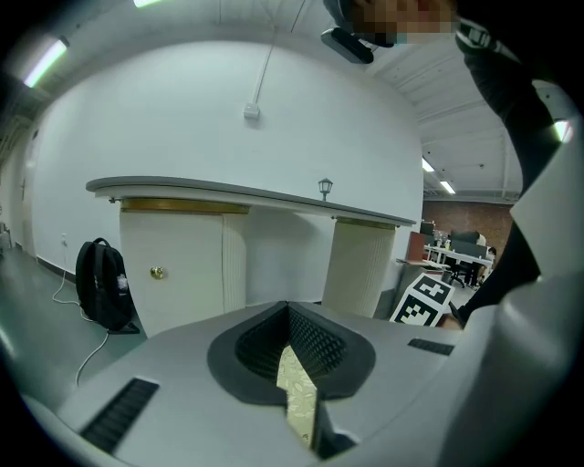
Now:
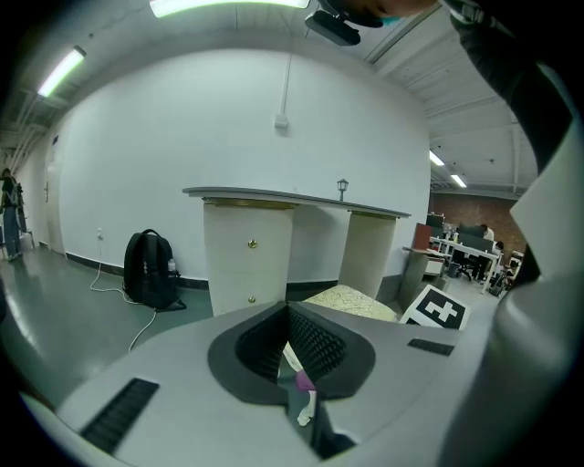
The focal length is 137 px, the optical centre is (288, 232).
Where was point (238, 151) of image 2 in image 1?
[199, 146]
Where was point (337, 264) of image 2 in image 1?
[320, 281]
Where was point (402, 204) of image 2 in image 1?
[395, 211]
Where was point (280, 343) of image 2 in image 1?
on the gripper
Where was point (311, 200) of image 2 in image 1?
[255, 194]
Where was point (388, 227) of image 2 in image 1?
[386, 238]
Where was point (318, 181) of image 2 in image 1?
[296, 182]
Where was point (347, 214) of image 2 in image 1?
[331, 222]
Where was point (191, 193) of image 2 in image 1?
[97, 191]
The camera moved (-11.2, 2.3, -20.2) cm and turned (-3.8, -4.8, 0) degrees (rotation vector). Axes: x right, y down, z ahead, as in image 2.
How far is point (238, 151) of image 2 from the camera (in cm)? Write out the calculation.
Match in image 1: (199, 146)
Lens distortion: too large to triangulate
Depth ≈ 83.7 cm
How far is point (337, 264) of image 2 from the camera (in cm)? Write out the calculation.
Match in image 1: (320, 281)
Lens distortion: small
Corrected for the turn = (320, 281) rotated by (3.8, 4.8, 0) degrees = (332, 272)
Shift in y = 272 - 264 = 8 px, too small to triangulate
Depth ≈ 115.8 cm
